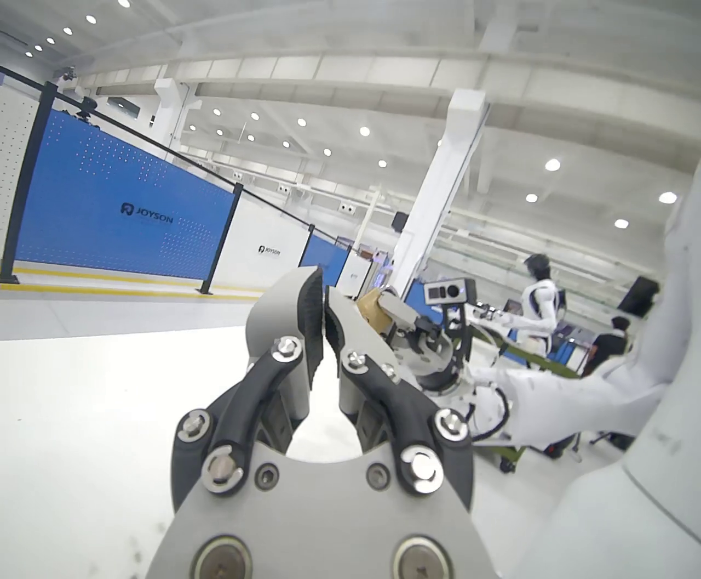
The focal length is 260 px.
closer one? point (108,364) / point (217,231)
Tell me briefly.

Should be point (108,364).

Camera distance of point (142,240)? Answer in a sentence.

Its depth is about 2.01 m.

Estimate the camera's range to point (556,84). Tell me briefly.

About 3.93 m.

